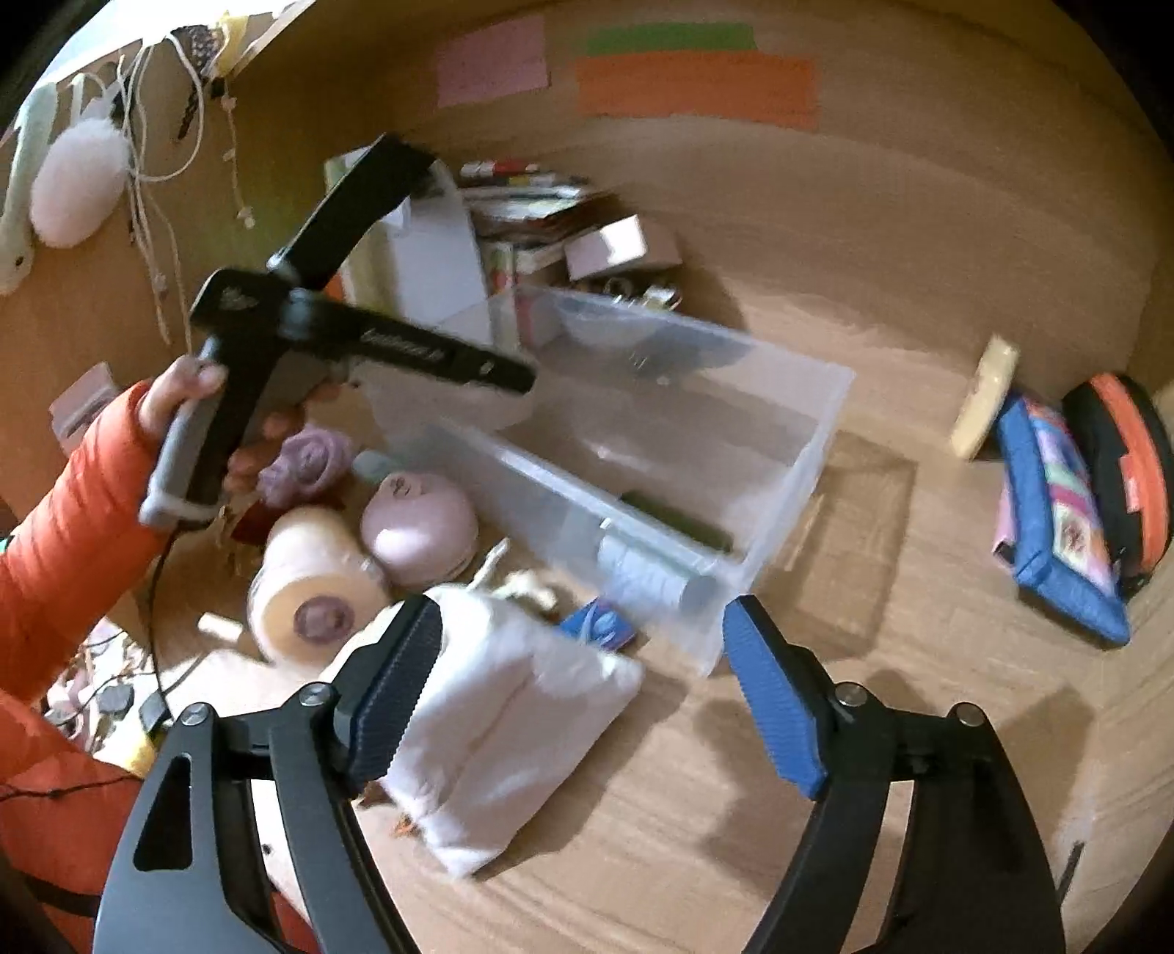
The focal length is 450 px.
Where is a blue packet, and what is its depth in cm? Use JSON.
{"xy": [599, 624], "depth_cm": 19.8}
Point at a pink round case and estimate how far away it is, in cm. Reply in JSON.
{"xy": [419, 525], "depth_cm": 20.9}
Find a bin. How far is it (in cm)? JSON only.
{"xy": [800, 412], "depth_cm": 24.7}
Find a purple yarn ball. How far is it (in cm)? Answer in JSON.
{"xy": [309, 459], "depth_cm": 27.3}
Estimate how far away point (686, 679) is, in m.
0.18
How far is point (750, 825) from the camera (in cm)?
13.2
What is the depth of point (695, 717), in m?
0.17
